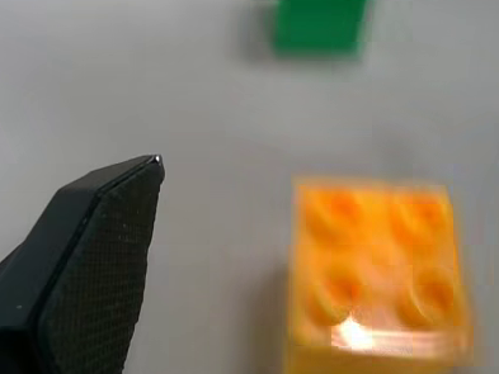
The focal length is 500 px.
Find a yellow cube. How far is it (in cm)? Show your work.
Location: (380, 315)
Edges: (289, 283), (464, 293)
Size in the image = sqrt((464 - 289)^2 + (293 - 283)^2) = 175 px
True size: about 3.0 cm
Depth = focal length * true size / size in the image = 500 * 3.0 / 175 = 8.6 cm
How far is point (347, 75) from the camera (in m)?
0.160
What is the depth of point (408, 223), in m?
0.093
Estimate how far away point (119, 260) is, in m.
0.077
